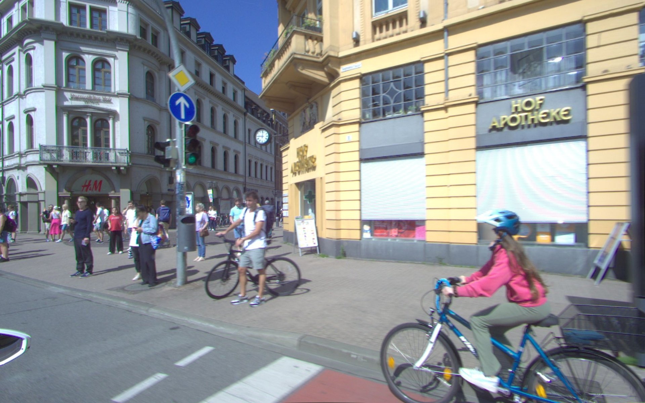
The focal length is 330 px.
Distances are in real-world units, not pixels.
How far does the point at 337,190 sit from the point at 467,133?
373 centimetres

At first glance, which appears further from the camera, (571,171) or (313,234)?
(313,234)

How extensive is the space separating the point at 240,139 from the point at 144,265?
3390 cm

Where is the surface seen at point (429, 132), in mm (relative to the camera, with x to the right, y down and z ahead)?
(2711, -1834, 8380)

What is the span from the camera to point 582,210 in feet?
22.5

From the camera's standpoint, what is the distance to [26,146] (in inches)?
893

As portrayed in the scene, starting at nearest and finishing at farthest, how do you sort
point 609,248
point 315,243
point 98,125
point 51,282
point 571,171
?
point 609,248, point 571,171, point 51,282, point 315,243, point 98,125

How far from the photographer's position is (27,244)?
14.7 m

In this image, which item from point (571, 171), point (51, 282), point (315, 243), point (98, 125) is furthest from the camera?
point (98, 125)

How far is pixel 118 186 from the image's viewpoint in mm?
22863

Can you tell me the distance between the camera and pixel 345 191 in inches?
380

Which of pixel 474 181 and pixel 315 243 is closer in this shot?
pixel 474 181

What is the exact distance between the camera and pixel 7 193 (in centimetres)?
2405

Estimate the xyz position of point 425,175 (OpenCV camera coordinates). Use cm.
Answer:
(266, -80, 856)

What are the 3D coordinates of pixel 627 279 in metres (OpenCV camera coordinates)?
(5.88, 1.32, 6.35)

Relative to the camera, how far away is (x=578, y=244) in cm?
708

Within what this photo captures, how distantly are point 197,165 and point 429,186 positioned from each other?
5.54 meters

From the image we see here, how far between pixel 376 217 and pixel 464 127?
318 cm

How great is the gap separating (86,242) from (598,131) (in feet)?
37.8

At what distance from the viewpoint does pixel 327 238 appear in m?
10.2

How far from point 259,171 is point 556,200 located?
40.4 meters

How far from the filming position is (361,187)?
947 centimetres

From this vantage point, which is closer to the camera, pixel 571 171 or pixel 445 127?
pixel 571 171
